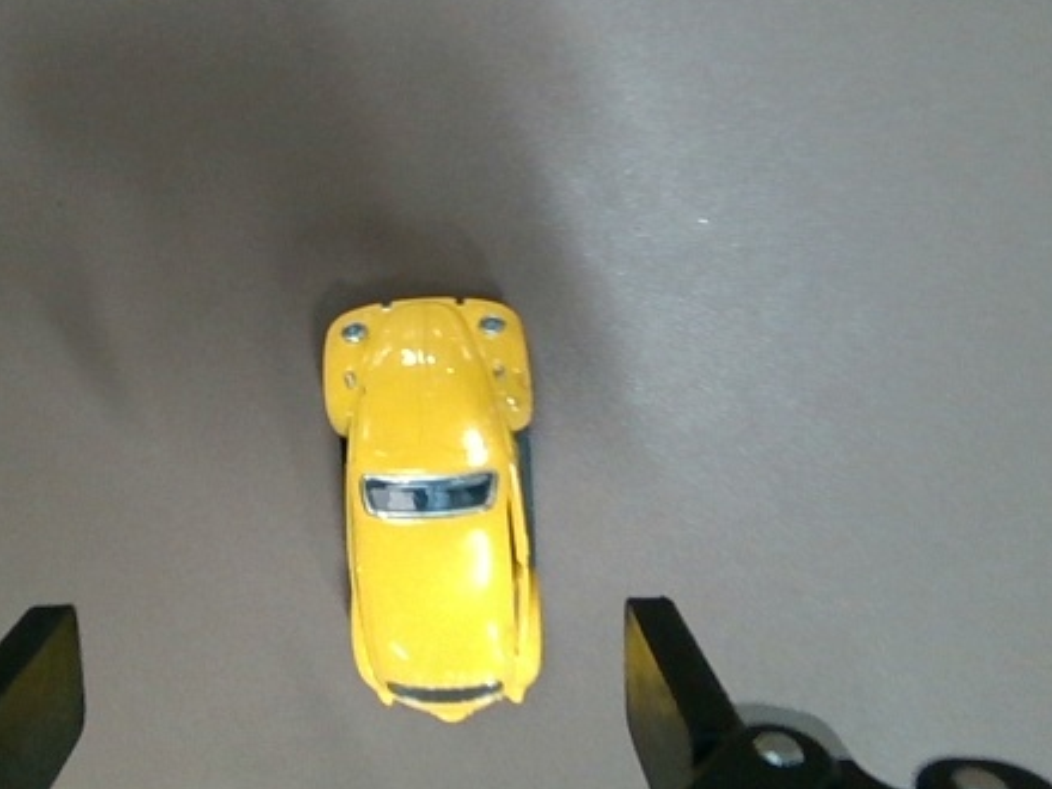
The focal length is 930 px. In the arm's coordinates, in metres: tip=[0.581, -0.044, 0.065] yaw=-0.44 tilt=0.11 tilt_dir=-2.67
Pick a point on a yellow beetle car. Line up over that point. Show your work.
Yellow beetle car: pixel (429, 390)
Where the gripper would land: (373, 534)
Offset right in the picture ~ 0.012 m
Offset up in the picture ~ 0.030 m
Picture right, in the arm's axes = (cos(yaw), sin(yaw)) = (cos(-0.44), sin(-0.44)) = (0.905, -0.426)
Picture up, in the arm's axes = (-sin(yaw), cos(yaw)) = (0.426, 0.905)
Move = offset right * picture right + offset up * picture up = 0.012 * (0.905, -0.426) + 0.030 * (0.426, 0.905) = (0.024, 0.022) m
Target = tip + move = (0.581, -0.044) + (0.024, 0.022) = (0.605, -0.022) m
Distance to move = sqrt(0.024**2 + 0.022**2) = 0.033 m
Lined up before the move (within 0.02 m)? 0.033 >= 0.02, so no
